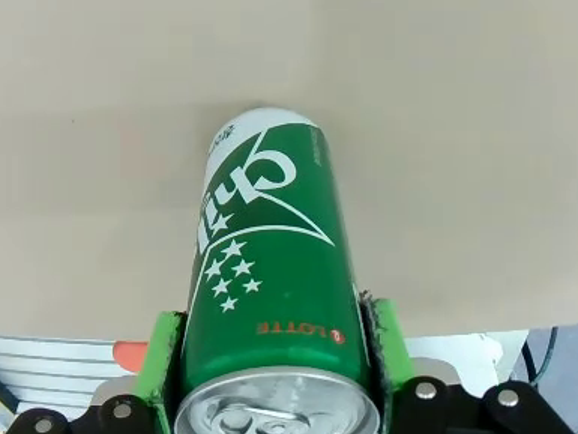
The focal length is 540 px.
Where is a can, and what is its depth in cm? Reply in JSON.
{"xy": [276, 404], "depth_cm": 11.3}
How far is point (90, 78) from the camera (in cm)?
21.1
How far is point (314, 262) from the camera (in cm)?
13.6
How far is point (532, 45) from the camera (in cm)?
20.6
